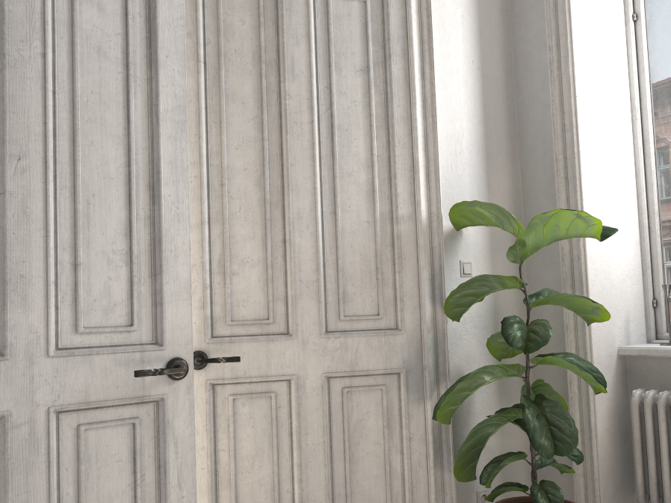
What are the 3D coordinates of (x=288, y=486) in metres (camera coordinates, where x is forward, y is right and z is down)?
(2.81, -0.20, 1.00)

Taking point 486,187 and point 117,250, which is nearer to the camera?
point 117,250

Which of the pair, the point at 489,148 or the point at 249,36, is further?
the point at 489,148

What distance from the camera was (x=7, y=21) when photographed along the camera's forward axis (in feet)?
7.00

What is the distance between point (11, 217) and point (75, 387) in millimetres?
571

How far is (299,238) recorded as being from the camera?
2.90 m

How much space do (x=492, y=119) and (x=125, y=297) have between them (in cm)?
203

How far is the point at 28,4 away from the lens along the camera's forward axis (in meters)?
2.18

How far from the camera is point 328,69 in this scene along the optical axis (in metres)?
3.03

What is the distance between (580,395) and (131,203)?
2.18 metres

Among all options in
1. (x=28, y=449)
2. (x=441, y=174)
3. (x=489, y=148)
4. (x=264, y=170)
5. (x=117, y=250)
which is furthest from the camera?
(x=489, y=148)

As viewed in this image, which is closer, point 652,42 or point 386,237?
point 386,237

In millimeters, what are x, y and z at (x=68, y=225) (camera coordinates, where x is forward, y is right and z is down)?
(2194, -873, -85)

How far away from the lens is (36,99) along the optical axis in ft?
7.09

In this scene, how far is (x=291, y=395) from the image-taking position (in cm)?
285

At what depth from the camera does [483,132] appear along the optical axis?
331 cm

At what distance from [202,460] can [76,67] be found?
1.59 metres

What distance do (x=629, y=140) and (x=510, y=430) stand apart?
1601 millimetres

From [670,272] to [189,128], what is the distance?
2415 millimetres

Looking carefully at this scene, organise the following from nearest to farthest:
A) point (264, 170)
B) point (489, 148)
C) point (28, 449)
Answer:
point (28, 449), point (264, 170), point (489, 148)

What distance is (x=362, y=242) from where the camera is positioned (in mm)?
2976

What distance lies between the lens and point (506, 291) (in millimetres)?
3289

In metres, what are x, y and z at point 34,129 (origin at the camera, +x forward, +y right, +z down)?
(2.15, -0.96, -0.39)
